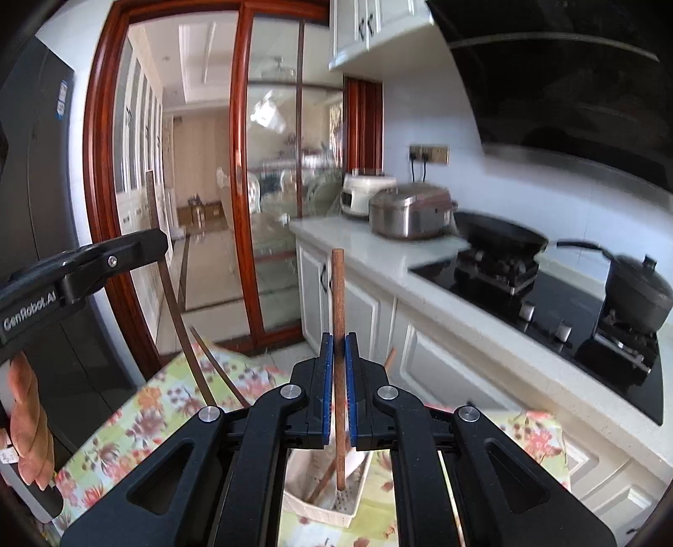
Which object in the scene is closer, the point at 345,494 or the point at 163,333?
the point at 345,494

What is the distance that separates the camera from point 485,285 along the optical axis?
0.624 meters

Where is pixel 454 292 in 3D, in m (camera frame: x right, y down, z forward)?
(0.285, 0.035, 0.593)

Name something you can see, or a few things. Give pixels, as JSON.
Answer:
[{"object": "dark fridge", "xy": [38, 168]}, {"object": "white basket", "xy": [319, 511]}]

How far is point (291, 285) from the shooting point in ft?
5.371

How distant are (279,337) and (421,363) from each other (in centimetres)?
115.7

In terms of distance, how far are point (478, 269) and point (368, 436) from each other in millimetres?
740

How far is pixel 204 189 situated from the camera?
4.911 m

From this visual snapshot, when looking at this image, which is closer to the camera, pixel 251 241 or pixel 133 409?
pixel 133 409

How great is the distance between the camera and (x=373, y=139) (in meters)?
1.392

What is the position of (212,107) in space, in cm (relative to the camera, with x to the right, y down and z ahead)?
(-243.2, -329.9, 379.1)

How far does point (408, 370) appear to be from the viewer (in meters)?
0.724

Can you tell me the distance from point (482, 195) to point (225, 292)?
223.7 cm

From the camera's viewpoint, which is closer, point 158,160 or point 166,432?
point 166,432

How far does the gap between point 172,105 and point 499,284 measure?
5.133m

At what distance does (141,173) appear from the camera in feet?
5.401

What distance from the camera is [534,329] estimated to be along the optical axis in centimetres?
43.1

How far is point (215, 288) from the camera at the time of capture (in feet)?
7.816
